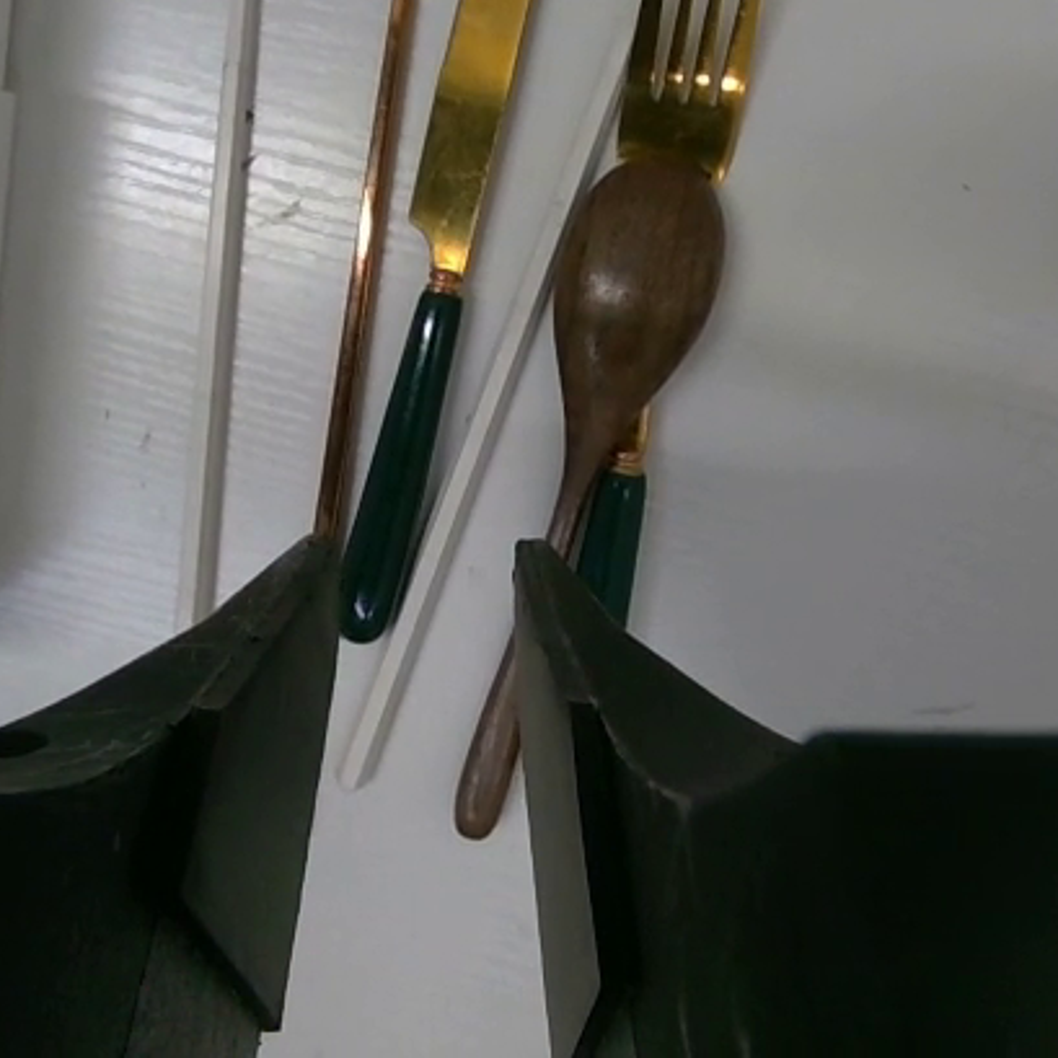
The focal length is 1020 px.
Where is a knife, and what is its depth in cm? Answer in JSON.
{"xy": [477, 76], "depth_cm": 20.6}
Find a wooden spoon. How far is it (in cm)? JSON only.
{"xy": [637, 270], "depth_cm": 19.9}
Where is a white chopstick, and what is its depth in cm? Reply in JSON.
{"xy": [453, 503], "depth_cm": 22.7}
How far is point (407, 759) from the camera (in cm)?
24.5
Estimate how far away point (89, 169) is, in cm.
22.4
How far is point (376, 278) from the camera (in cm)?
22.1
